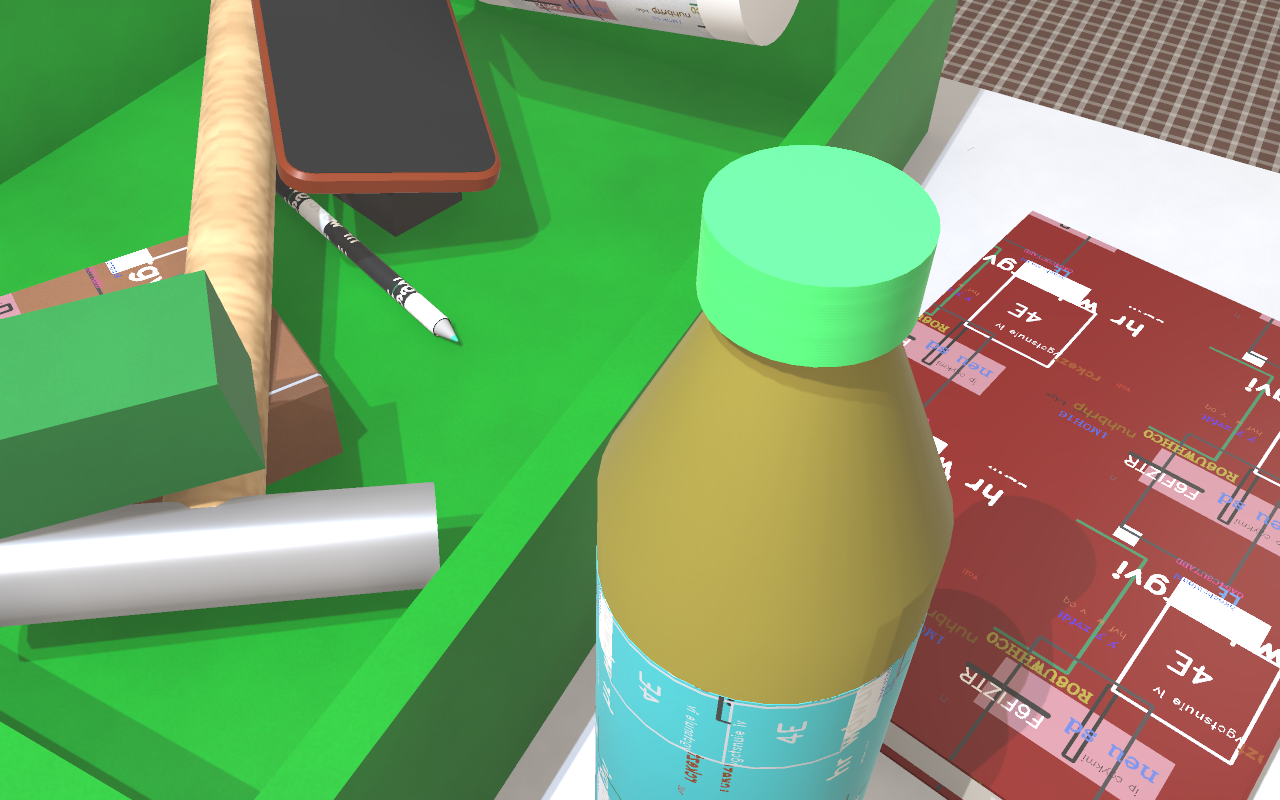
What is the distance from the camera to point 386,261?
0.42 metres

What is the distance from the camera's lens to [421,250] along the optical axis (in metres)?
0.42

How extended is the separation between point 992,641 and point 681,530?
6.24 inches

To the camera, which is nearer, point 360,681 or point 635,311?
point 360,681

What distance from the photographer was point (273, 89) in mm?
385

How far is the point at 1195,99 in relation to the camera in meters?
1.90

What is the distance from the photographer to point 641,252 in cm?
42.4

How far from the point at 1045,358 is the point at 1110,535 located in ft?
0.23

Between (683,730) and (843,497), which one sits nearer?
(843,497)

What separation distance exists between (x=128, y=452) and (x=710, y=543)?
155mm

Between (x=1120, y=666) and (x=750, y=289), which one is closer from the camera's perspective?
(x=750, y=289)

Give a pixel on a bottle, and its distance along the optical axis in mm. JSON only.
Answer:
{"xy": [774, 497], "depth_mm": 161}

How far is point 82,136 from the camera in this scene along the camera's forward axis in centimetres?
46.5

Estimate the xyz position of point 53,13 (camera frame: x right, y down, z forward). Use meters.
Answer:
(-0.214, -0.141, 0.436)

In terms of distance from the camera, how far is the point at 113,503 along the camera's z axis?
0.28 m

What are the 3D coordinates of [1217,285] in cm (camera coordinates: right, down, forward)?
(20.6, -4.1, 42.5)

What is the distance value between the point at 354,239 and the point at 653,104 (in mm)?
147

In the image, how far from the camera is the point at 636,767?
21.4 centimetres
